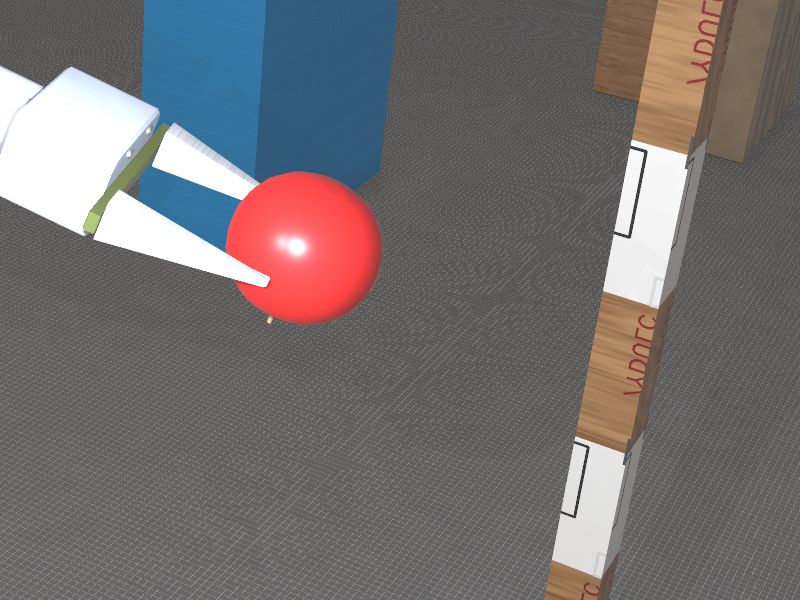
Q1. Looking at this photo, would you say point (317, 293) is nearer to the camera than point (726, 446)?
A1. yes

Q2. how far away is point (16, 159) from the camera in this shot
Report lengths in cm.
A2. 72.9 centimeters

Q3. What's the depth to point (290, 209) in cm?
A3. 74.2 centimeters

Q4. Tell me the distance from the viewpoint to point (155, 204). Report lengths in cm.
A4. 276.4 centimeters

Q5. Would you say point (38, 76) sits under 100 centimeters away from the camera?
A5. no

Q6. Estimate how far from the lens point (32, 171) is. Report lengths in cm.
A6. 73.1 centimeters

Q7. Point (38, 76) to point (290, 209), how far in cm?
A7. 277.6 centimeters

